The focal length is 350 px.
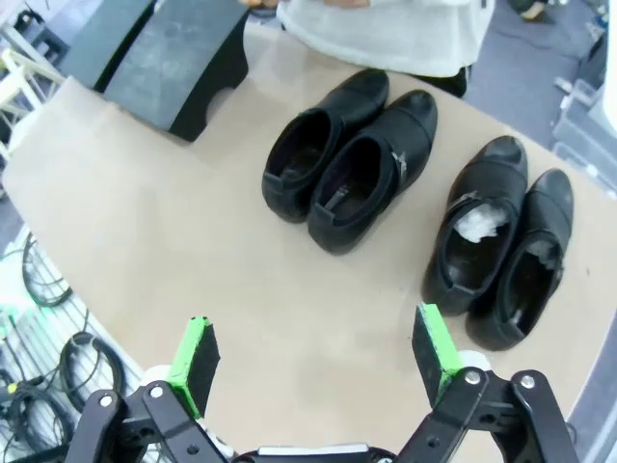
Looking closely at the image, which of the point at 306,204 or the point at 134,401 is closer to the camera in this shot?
the point at 134,401

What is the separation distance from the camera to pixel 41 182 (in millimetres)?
571

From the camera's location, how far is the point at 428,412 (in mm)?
367

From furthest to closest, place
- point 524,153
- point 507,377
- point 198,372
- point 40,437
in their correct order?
point 40,437 > point 524,153 > point 507,377 > point 198,372

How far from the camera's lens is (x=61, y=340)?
0.62 m

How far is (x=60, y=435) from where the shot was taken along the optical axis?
0.55 m

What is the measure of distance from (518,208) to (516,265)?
64mm

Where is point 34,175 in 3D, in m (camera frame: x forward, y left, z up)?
(0.584, 0.597, 0.142)

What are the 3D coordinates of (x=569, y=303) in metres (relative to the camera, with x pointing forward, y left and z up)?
(0.372, -0.351, -0.085)

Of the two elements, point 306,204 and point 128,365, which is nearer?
point 306,204

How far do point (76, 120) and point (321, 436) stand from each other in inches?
29.51

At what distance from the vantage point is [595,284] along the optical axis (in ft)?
1.22

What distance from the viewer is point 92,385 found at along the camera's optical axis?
0.58 m

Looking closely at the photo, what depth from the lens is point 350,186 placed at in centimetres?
43.0

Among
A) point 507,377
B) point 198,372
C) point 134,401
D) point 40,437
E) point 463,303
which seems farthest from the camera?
point 40,437

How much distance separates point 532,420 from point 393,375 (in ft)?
1.12

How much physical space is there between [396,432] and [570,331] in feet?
0.87

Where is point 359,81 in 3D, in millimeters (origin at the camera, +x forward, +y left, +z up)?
(467, -73, 229)

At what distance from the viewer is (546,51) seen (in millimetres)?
1477

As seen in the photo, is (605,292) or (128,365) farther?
(128,365)

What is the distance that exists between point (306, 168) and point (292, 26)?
29.6cm

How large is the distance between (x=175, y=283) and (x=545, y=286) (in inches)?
18.41

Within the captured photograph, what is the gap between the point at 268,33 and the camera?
22.61 inches
